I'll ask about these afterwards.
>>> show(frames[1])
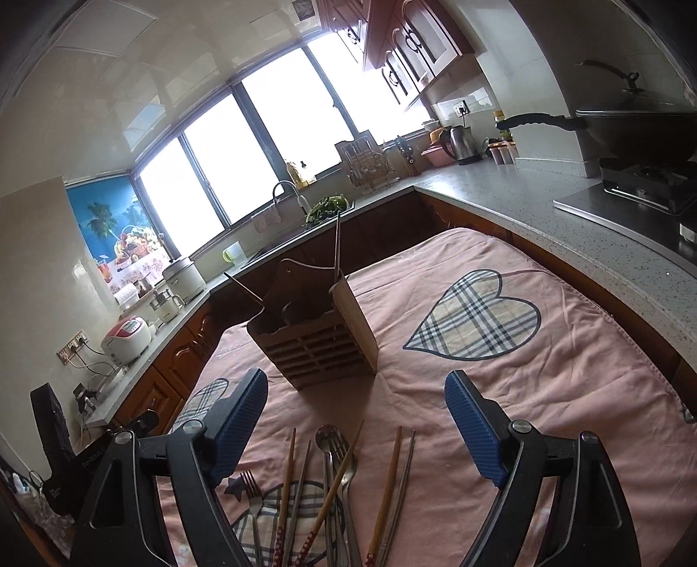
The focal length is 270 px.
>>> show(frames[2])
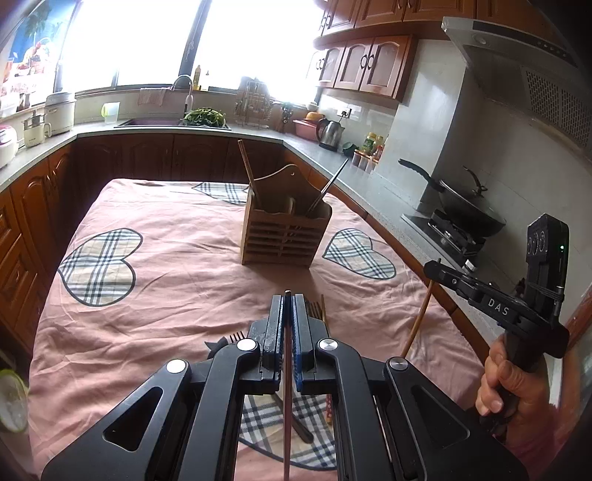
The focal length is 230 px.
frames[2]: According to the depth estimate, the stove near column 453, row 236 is 66 centimetres from the camera.
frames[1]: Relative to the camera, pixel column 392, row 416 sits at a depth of 29 centimetres.
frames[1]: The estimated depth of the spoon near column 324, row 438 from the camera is 29 centimetres.
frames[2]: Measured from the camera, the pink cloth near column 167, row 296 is 32 centimetres away.
